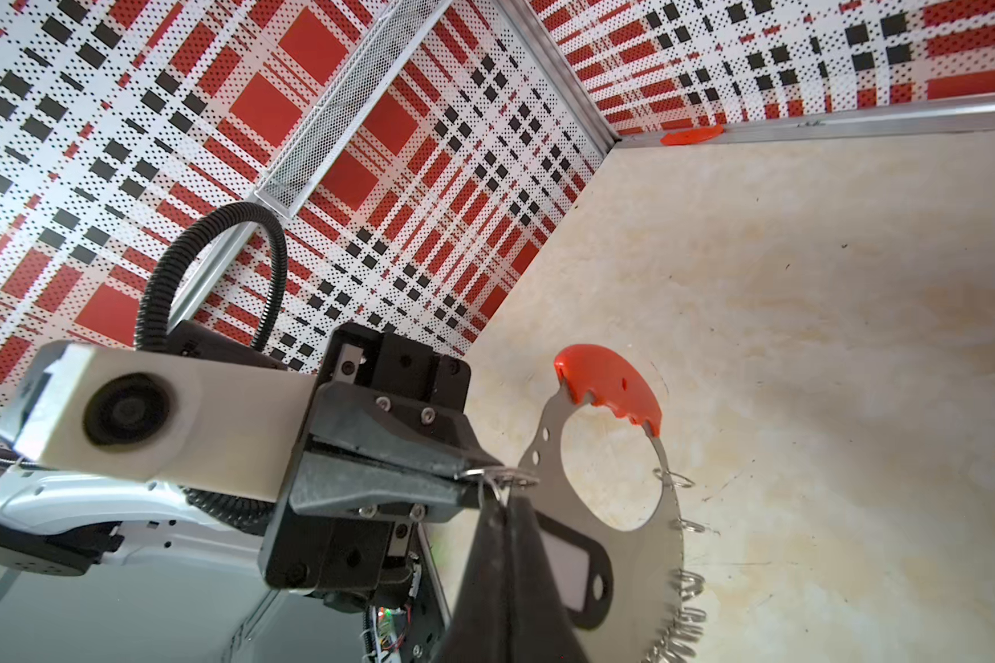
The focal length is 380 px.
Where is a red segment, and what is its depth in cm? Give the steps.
Position in the image: (109, 312)
Endpoints: (103, 334), (121, 292)
Size in pixels = √((121 − 103)² + (334 − 292)²) = 46 px
Actual size ≈ 6.6 cm
Depth = focal length × actual size ÷ size in pixels = 380 × 6.6 ÷ 46 = 54.5 cm
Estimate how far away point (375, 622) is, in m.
0.546
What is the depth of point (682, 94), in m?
0.627
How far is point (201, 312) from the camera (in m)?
0.615
